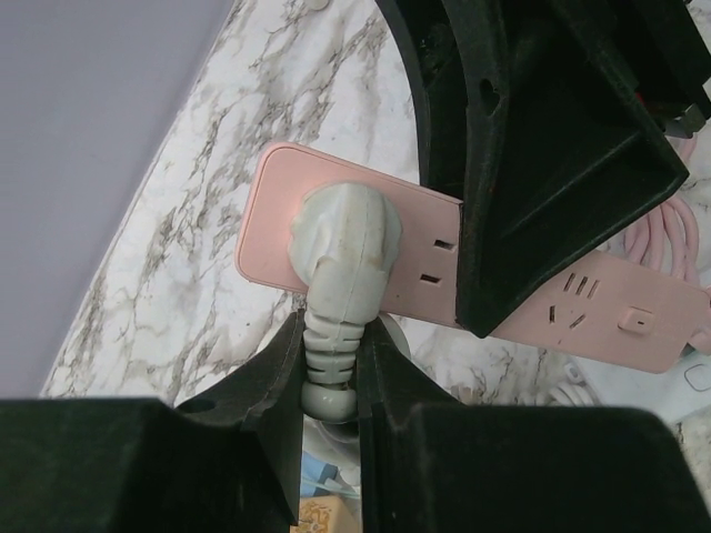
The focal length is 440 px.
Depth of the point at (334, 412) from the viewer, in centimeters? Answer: Approximately 12 centimeters.
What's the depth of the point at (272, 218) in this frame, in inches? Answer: Approximately 5 inches.
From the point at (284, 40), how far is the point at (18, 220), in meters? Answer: Approximately 0.38 meters.
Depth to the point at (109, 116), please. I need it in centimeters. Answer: Approximately 53 centimeters.
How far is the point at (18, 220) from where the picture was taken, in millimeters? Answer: Approximately 491 millimeters.
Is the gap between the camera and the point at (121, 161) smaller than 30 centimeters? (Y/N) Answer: N.
